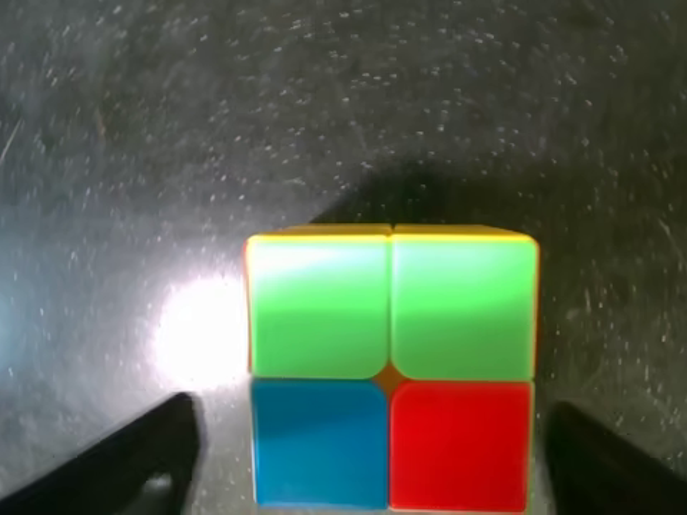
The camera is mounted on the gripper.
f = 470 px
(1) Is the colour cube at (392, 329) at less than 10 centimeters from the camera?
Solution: yes
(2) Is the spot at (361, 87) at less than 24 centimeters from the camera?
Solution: yes
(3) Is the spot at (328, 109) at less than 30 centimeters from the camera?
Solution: yes
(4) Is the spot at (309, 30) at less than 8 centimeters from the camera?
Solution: no
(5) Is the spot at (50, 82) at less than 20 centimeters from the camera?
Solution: yes
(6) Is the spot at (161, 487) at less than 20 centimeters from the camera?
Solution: yes
